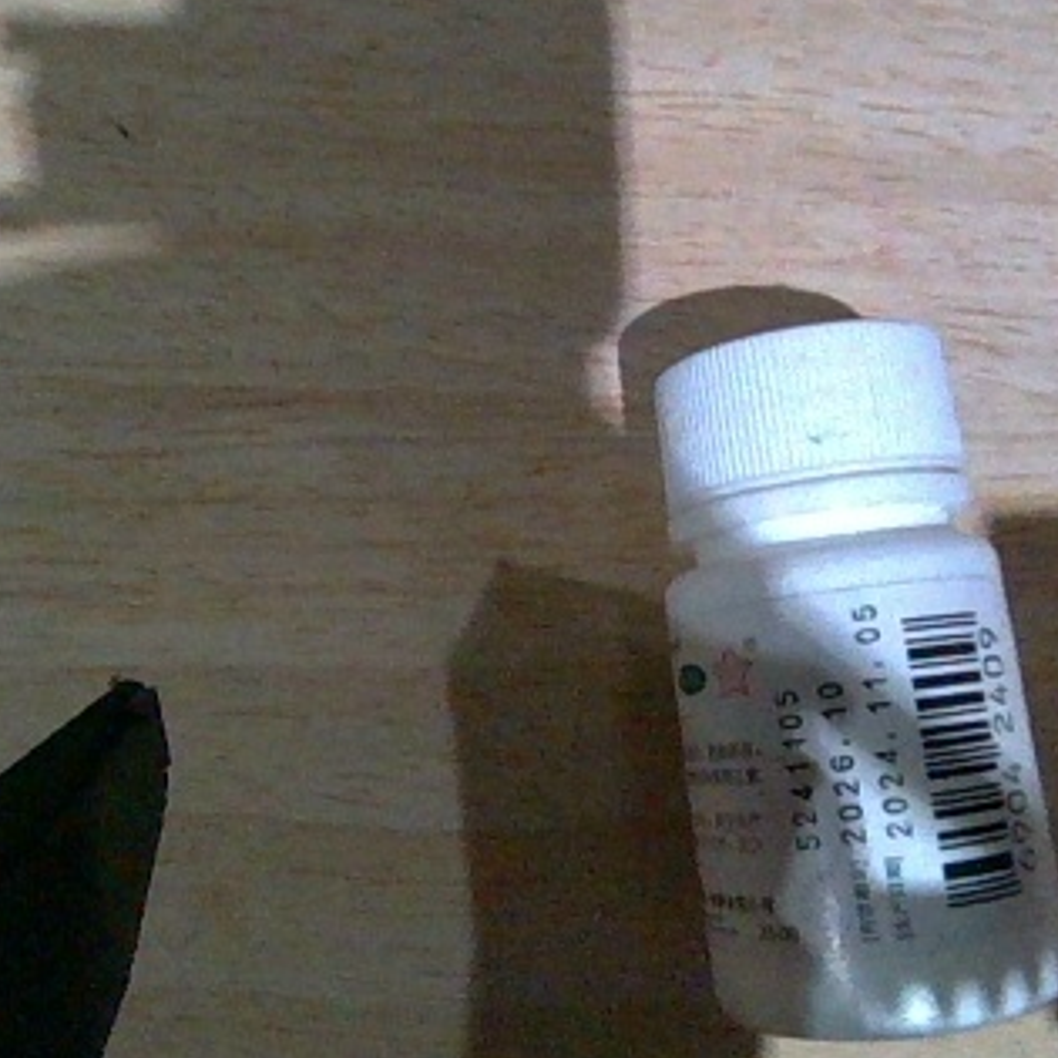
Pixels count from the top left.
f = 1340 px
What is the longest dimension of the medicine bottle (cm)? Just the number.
5.6

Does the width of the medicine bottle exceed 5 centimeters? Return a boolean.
false

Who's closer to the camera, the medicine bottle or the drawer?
medicine bottle

